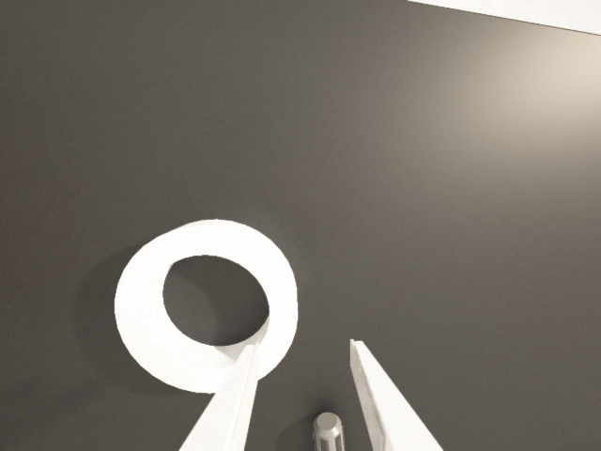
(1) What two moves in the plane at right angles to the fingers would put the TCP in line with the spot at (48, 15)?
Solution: Centering the claw on the spot at (48, 15) means moving it 14.5 cm to the left and 15.8 cm up.
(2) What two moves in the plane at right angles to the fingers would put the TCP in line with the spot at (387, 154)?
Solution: Centering the claw on the spot at (387, 154) means moving it 5.6 cm to the right and 8.2 cm up.
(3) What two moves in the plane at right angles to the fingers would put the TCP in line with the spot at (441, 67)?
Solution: Centering the claw on the spot at (441, 67) means moving it 8.7 cm to the right and 13.5 cm up.
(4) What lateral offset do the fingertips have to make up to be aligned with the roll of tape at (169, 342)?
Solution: The left/right displacement of the roll of tape relative to the tool tip is 8.7 cm to the left.
